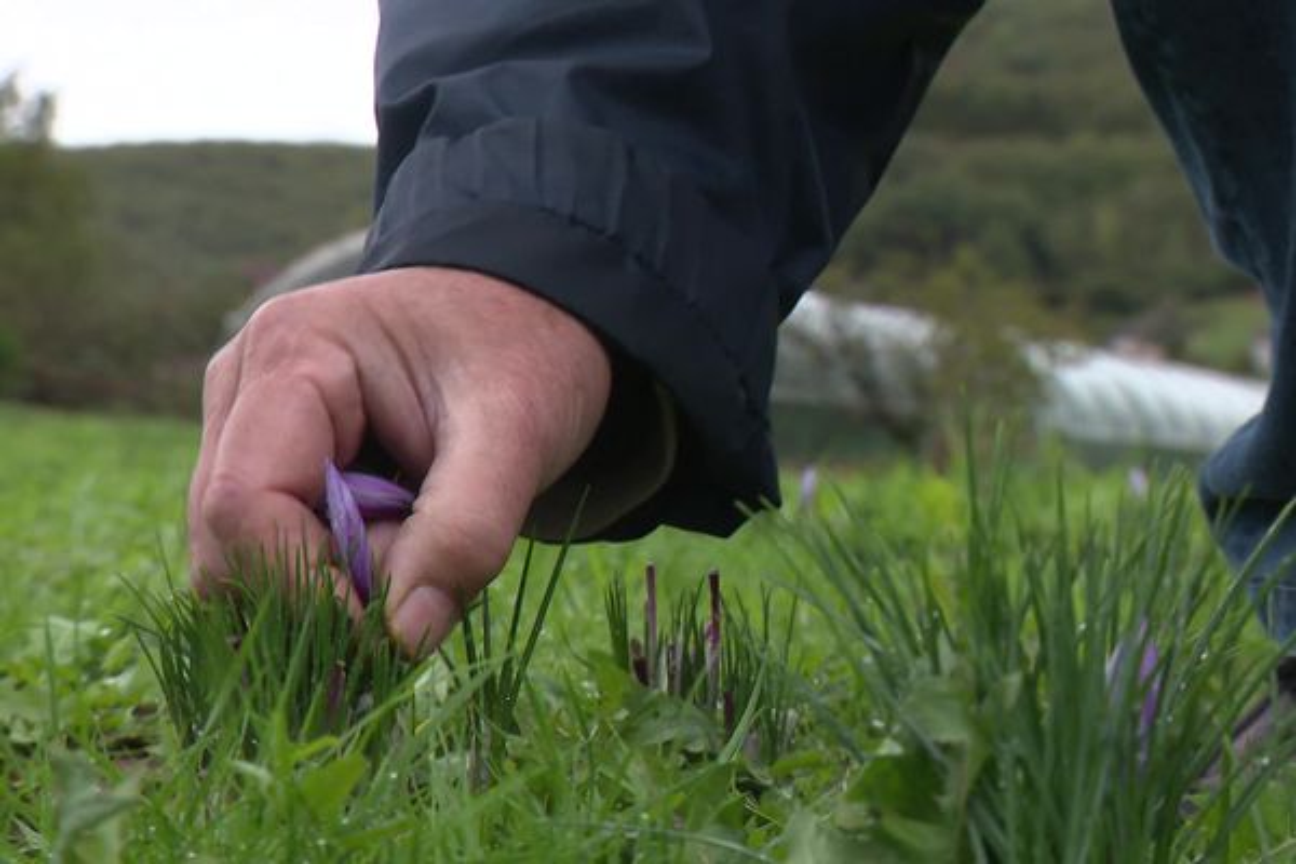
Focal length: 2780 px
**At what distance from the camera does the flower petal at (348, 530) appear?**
27.3 inches

